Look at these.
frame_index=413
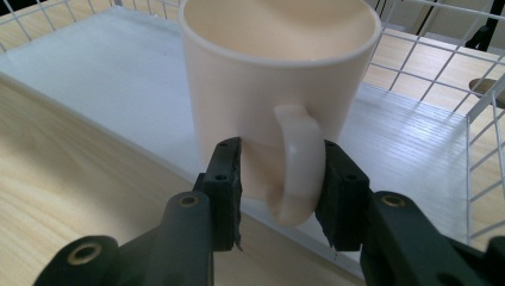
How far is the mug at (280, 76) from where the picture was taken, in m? 0.078
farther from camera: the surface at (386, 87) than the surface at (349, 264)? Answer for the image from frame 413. yes
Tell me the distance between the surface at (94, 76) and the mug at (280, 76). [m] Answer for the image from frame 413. 0.215
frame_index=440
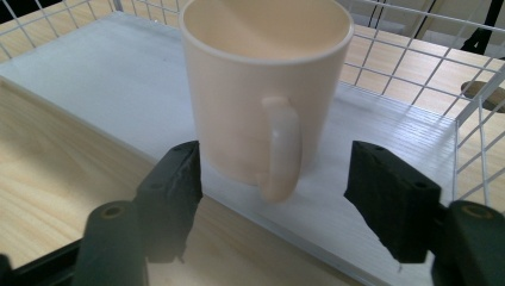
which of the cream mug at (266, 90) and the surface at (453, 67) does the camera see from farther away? surface at (453, 67)
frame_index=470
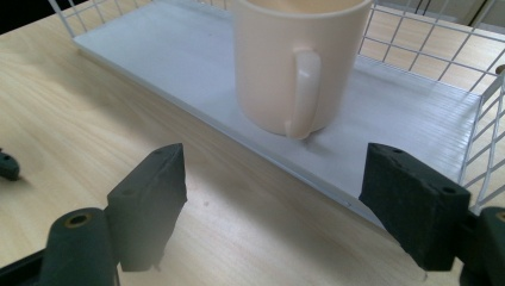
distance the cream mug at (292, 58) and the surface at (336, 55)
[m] 0.026
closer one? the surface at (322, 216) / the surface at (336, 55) surface at (336, 55)
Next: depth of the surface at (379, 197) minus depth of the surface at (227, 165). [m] -0.107
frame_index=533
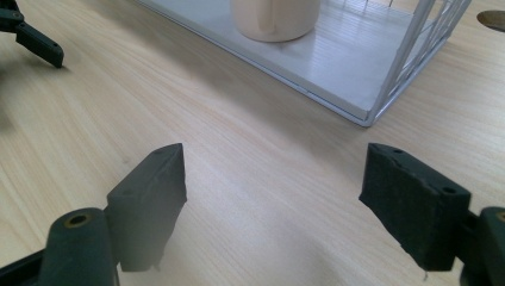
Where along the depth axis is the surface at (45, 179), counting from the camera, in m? 0.177
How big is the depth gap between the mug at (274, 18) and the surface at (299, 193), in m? 0.052
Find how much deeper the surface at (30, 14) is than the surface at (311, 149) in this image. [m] 0.148
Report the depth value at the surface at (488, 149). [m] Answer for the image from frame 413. 0.203
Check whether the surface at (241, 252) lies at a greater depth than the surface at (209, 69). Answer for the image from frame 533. no
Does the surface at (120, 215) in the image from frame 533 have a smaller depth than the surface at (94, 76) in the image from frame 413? yes
